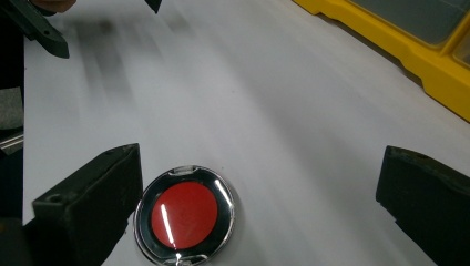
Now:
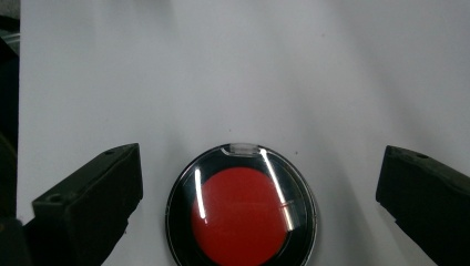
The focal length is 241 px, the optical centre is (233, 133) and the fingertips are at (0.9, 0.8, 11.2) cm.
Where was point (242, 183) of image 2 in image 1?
[185, 192]
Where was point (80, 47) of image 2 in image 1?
[68, 123]
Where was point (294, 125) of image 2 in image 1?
[218, 150]
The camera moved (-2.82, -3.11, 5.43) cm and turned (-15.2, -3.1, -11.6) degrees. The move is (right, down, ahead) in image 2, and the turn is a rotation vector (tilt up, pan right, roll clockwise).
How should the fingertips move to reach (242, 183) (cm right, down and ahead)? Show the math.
Same point in image 1: (185, 192)
Lens distortion: small
Corrected for the turn = (185, 192) rotated by (15.2, 3.1, 11.6) degrees = (195, 118)
Disparity in y = 118 − 183 = -65 px
Pixels from centre = 118 − 133 = -15 px
Depth = (focal length × move down − pixels from centre × move ahead) ÷ disparity = (241 × (-3.11) − (-15) × 5.43) ÷ (-65) = (-749.51 − (-81.45)) ÷ (-65) = -668.06 ÷ (-65) = 10.3 cm
Right of the camera = (x − centre x) × depth ÷ focal length = (242 − 233) × 10.3 ÷ 241 = 0.4 cm
Down from the camera = (y − centre y) × depth ÷ focal length = (183 − 133) × 10.3 ÷ 241 = 2.1 cm
From the fingertips = (right, down, depth) − fingertips = (0.4, 2.1, 10.3) − (0.9, 0.8, 11.2) = (-0.5, 1.3, -0.9) cm
Between the fingers? yes
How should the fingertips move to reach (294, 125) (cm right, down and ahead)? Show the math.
Same point in image 1: (218, 150)
Lens distortion: small
Corrected for the turn = (218, 150) rotated by (15.2, 3.1, 11.6) degrees = (234, 84)
Disparity in x = 234 − 294 = -60 px
Pixels from centre = 234 − 233 = 1 px
Depth = (focal length × move right − pixels from centre × move ahead) ÷ disparity = (241 × (-2.82) − 1 × 5.43) ÷ (-60) = (-679.62 − 5.43) ÷ (-60) = -685.05 ÷ (-60) = 11.4 cm
Right of the camera = (x − centre x) × depth ÷ focal length = (294 − 233) × 11.4 ÷ 241 = 2.9 cm
Down from the camera = (y − centre y) × depth ÷ focal length = (125 − 133) × 11.4 ÷ 241 = -0.4 cm
From the fingertips = (right, down, depth) − fingertips = (2.9, -0.4, 11.4) − (0.9, 0.8, 11.2) = (2.0, -1.2, 0.2) cm
Between the fingers? maybe
